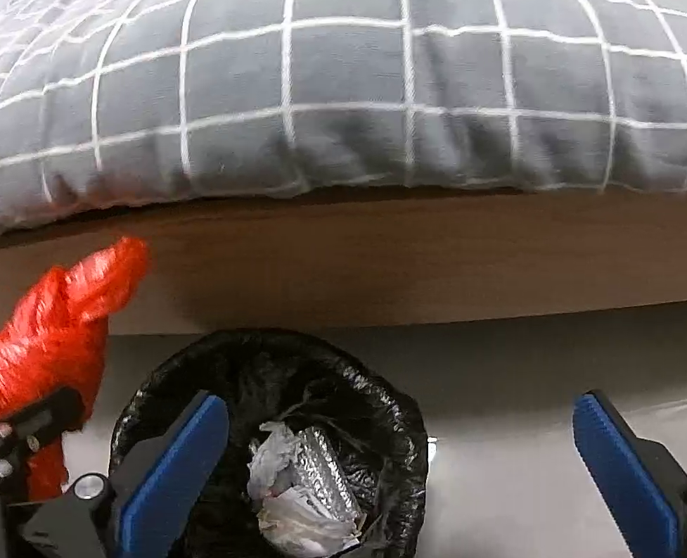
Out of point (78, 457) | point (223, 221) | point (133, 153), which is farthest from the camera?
point (78, 457)

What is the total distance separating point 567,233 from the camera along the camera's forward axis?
24.6 centimetres

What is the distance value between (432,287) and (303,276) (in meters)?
0.093

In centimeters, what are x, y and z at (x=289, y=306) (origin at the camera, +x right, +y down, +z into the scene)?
(-4.3, 2.1, 34.1)

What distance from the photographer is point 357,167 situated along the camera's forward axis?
7.14 inches

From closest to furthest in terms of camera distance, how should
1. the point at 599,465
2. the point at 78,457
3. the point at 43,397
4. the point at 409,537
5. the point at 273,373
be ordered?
the point at 599,465 → the point at 43,397 → the point at 409,537 → the point at 273,373 → the point at 78,457

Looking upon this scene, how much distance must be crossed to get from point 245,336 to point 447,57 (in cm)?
29.5

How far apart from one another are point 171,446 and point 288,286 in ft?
0.740

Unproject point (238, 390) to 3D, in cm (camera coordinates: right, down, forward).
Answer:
(-11.4, 11.7, 44.3)

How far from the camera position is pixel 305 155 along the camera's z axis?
174 mm

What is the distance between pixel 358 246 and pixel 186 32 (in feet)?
0.523

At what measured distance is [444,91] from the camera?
0.160 metres

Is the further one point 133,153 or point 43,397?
point 133,153

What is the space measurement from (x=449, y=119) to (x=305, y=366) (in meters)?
0.272

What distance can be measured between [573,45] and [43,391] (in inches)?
10.62

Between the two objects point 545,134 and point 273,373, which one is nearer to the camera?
point 545,134

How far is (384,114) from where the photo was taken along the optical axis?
0.539 feet

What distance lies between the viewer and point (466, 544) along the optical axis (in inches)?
18.64

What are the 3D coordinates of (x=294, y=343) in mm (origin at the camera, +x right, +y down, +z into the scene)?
(-43, 56, 372)

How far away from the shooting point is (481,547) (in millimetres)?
468

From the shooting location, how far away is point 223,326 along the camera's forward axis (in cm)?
38.6

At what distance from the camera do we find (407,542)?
279 mm

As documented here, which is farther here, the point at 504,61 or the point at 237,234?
the point at 237,234
